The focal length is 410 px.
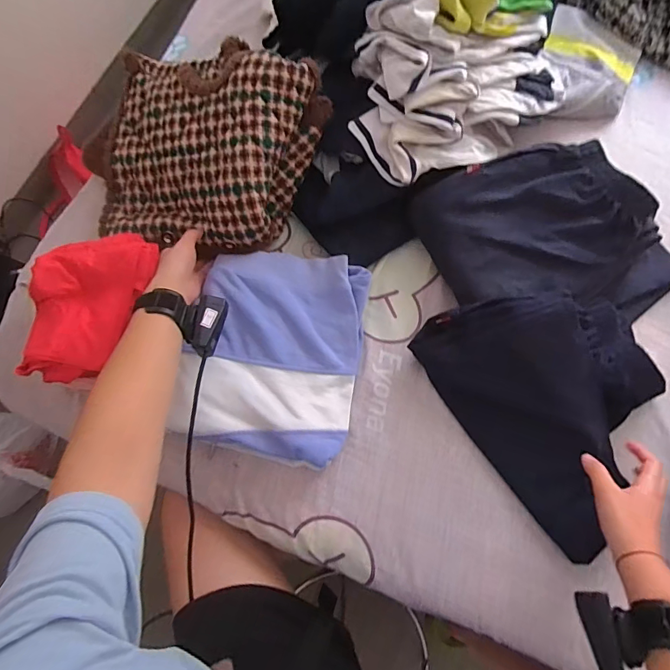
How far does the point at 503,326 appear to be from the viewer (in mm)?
525

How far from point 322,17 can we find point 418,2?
20.3cm

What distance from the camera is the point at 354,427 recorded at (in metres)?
0.571

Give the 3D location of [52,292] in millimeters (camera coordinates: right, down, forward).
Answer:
(-345, -53, 506)

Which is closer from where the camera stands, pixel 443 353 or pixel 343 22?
pixel 443 353

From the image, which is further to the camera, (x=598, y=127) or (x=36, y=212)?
(x=36, y=212)

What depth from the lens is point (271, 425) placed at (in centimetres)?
53.1

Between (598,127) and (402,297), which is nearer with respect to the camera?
(402,297)

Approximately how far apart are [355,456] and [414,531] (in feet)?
0.390

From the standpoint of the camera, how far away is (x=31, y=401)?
29.41 inches

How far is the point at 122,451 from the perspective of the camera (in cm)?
35.7

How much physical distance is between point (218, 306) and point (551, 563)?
0.523m

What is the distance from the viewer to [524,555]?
0.532 meters

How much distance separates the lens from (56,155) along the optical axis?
120.9 centimetres

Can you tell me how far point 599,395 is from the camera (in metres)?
0.522

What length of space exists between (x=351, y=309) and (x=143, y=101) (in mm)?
447

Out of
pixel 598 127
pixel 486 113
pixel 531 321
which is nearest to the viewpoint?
pixel 531 321

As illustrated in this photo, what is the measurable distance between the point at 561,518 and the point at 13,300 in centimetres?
83.4

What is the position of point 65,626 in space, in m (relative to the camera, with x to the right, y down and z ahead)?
(-0.151, 0.163, 0.241)

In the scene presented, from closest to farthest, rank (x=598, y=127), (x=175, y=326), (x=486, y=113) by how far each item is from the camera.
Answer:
(x=175, y=326)
(x=486, y=113)
(x=598, y=127)

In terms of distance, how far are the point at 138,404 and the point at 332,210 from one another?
1.233 feet

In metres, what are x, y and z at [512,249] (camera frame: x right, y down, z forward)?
(0.252, -0.122, 0.576)

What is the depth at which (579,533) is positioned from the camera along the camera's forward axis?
519mm
